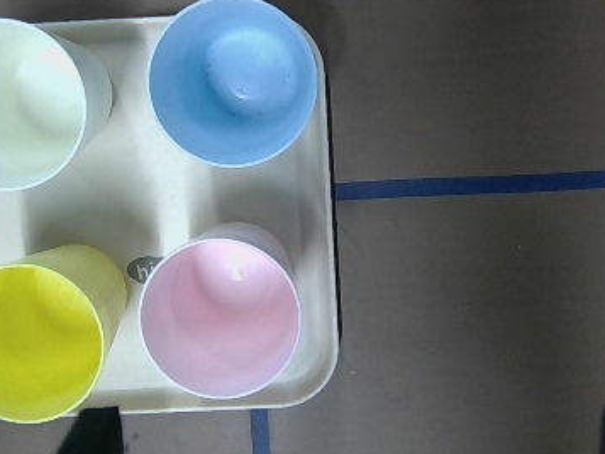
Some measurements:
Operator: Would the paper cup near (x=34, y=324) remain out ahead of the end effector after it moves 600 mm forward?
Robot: No.
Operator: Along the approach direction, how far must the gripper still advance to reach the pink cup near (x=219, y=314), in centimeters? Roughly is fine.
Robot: 27 cm.
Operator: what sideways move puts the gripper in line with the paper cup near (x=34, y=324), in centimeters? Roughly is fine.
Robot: Left: 16 cm.
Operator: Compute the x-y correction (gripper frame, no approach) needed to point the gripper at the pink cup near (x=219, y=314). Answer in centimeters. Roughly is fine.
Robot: Left: 6 cm, down: 7 cm.
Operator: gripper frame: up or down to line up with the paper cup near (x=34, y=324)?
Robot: Down.
